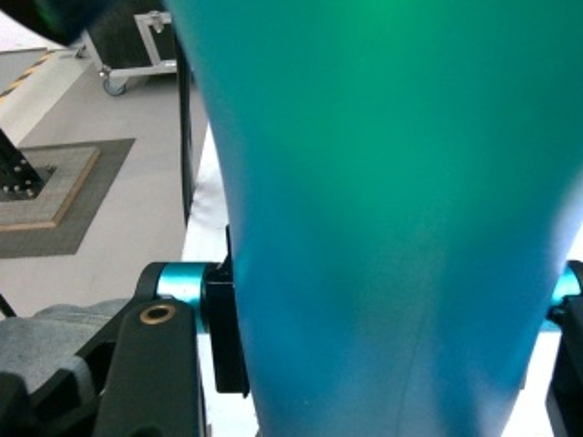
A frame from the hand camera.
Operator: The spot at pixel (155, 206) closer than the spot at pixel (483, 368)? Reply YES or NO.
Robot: NO
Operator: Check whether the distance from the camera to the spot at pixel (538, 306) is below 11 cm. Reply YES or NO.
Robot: YES
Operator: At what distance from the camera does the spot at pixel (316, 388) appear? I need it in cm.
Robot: 6.9
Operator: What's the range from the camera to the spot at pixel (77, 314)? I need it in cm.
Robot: 32.4
